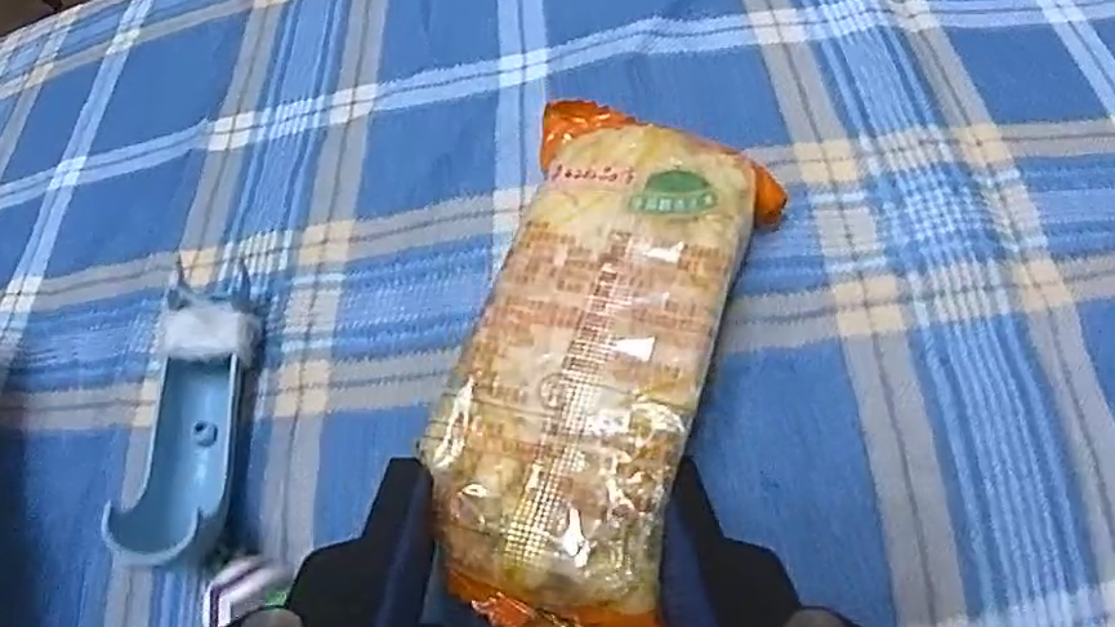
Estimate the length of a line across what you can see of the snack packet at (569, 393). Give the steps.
True span ≈ 3.9 cm
Opposite edges: (456, 366), (690, 422)
Span in the image = √((690 − 456)² + (422 − 366)²) = 241 px
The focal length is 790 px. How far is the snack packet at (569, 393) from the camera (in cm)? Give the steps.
Depth = focal length × true span / span in the image = 790 × 3.9 / 241 = 12.8 cm
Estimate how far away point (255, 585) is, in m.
0.12
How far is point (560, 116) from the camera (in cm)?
16.0
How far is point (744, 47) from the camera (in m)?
0.19
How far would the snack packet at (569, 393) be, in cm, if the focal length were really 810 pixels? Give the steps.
Depth = focal length × true span / span in the image = 810 × 3.9 / 241 = 13.1 cm
